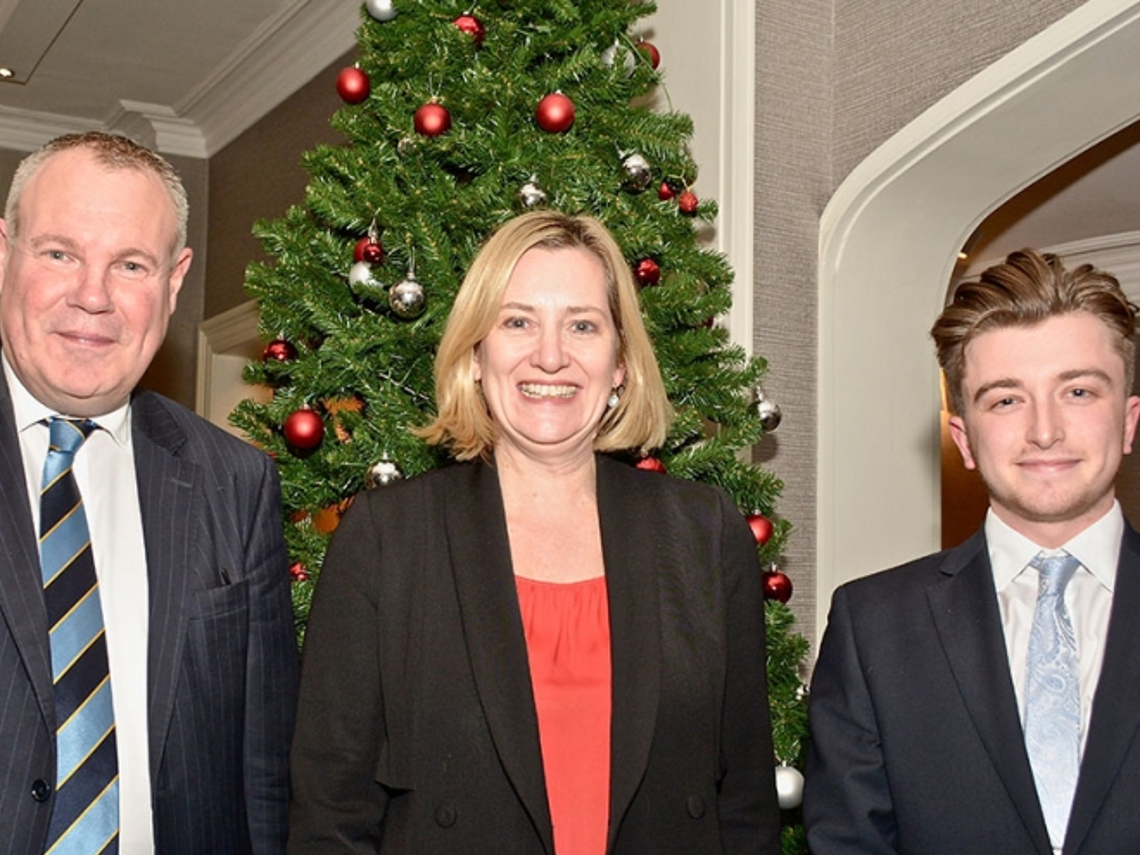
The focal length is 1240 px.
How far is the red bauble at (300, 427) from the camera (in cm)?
230.9
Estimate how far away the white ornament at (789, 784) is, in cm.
223.6
